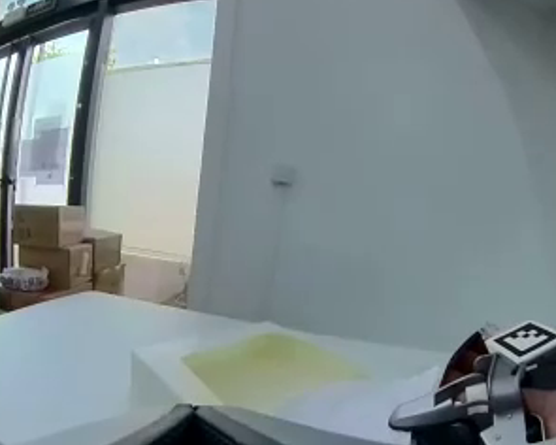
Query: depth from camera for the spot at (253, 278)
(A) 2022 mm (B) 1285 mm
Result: B
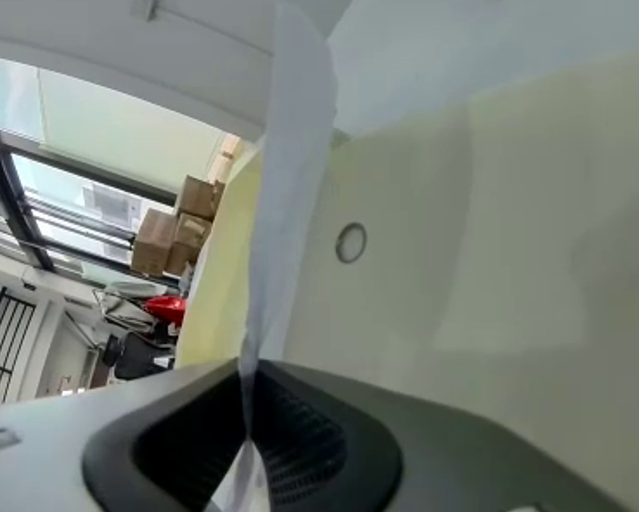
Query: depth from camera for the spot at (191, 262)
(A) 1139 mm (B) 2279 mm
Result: A
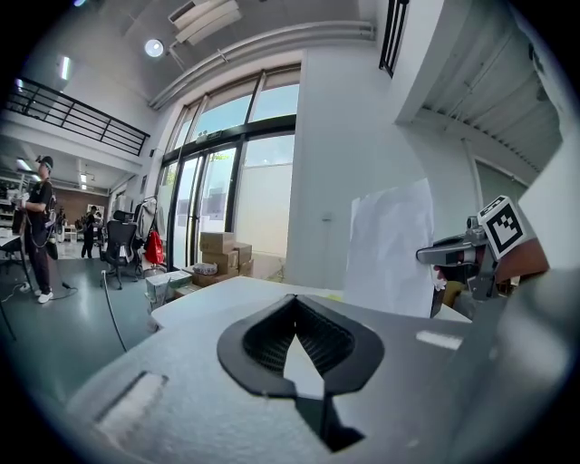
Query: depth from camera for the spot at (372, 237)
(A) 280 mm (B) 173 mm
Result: A
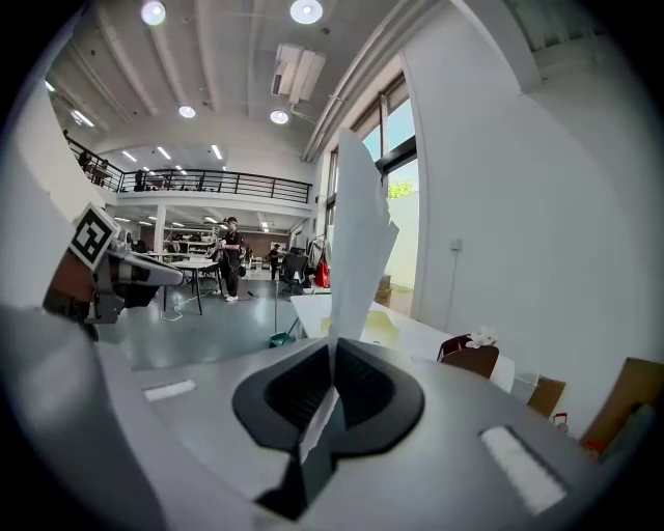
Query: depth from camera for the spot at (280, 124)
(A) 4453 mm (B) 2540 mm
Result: A
